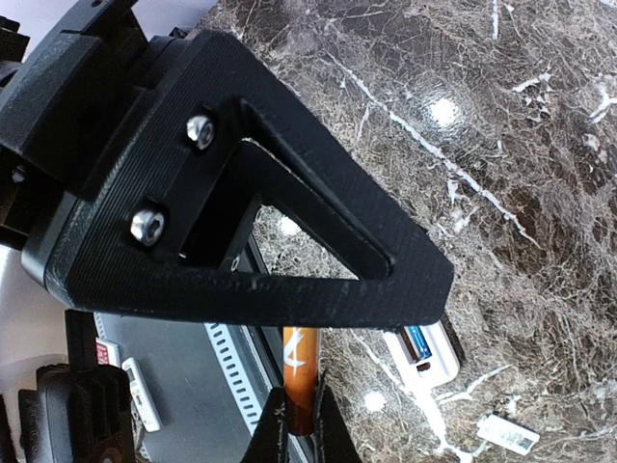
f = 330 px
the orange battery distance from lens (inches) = 3.3
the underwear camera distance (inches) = not in this picture
